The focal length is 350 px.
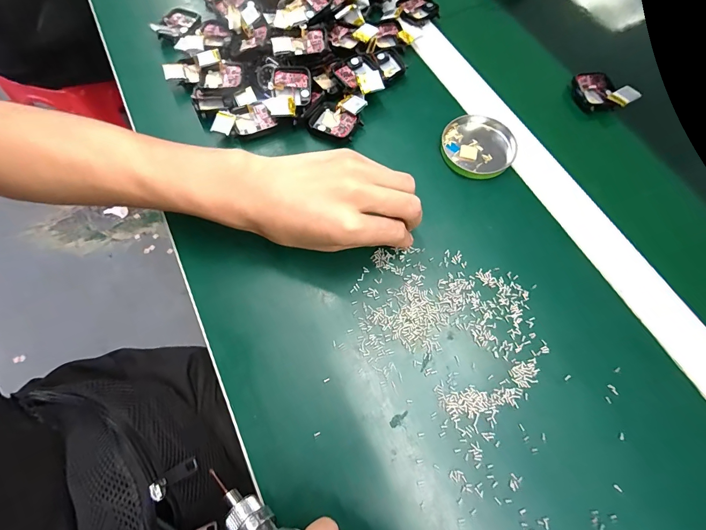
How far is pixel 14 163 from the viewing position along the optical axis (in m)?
0.233

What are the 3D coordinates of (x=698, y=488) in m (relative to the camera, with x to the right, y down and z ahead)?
(0.219, 0.142, 0.222)

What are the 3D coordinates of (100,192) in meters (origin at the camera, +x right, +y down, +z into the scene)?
(-0.181, -0.052, 0.251)

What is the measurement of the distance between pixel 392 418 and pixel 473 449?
56mm

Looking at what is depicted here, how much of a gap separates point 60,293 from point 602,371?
130.5cm

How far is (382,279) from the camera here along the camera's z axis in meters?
0.276

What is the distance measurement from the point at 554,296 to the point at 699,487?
142 mm

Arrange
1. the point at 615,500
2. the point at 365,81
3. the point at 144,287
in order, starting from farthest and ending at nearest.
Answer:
the point at 144,287 → the point at 365,81 → the point at 615,500

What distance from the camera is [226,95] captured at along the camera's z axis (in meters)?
0.336

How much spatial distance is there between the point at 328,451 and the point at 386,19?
1.405ft

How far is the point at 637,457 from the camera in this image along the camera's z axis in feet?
0.750

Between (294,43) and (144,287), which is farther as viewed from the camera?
(144,287)

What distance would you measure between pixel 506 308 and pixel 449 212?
91 mm

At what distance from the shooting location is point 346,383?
0.248m

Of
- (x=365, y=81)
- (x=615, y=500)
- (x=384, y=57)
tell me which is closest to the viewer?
(x=615, y=500)

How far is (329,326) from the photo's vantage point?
26.4 cm

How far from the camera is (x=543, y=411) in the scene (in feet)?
0.785

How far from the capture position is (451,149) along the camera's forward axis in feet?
1.065

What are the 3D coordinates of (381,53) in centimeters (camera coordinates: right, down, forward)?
(2.9, -21.5, 35.7)

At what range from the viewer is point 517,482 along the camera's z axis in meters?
0.224

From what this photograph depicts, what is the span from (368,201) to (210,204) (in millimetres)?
110

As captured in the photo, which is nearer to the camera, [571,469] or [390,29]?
[571,469]

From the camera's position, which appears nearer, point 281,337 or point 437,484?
point 437,484
